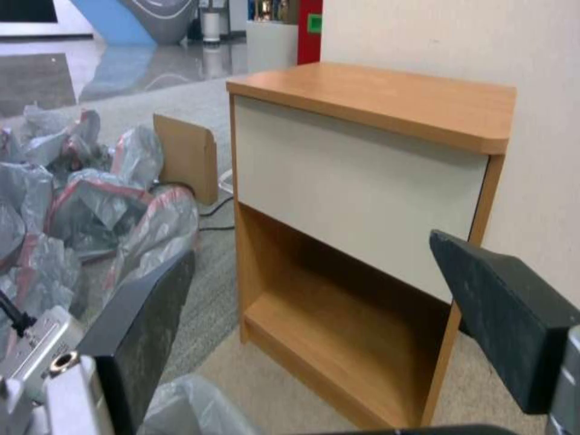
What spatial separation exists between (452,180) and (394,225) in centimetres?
8.4

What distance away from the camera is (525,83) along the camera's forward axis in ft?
1.679

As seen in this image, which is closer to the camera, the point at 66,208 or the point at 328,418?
the point at 328,418

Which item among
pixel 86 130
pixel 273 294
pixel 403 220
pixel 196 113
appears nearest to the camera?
pixel 403 220

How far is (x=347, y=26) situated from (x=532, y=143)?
408 mm

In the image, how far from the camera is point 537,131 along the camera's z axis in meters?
0.521

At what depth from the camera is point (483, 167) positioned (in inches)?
11.89

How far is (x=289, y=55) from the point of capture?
3.406 ft

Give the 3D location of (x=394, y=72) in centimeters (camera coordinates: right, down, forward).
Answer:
(21.2, -22.2, 59.3)

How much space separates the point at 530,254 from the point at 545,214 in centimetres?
6.9

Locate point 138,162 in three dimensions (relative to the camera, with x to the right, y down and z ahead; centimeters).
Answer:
(-50.0, -13.9, 96.0)

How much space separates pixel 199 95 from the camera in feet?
8.137

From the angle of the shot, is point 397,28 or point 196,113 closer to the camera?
point 397,28

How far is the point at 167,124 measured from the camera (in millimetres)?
1091

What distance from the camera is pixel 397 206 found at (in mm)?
375

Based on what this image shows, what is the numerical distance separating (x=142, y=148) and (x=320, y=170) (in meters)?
0.791

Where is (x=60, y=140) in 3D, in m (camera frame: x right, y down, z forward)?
(-0.836, -0.213, 1.055)

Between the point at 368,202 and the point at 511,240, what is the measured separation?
0.402 meters

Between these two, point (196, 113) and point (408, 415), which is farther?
point (196, 113)

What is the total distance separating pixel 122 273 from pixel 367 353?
24.52 inches

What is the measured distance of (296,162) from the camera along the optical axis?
1.494 feet

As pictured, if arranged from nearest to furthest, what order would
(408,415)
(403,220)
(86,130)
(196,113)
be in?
(403,220) → (408,415) → (86,130) → (196,113)

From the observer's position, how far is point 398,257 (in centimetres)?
39.8
